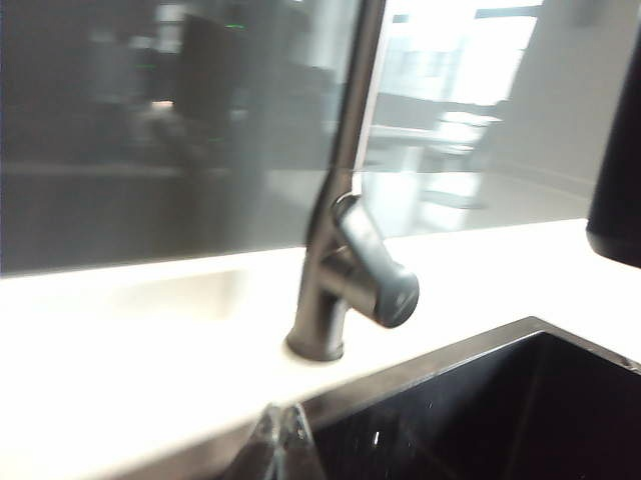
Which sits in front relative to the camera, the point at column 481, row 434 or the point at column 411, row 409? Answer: the point at column 411, row 409
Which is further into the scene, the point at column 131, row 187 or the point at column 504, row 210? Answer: the point at column 504, row 210
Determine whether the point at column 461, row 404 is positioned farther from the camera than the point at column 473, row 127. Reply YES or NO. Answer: NO
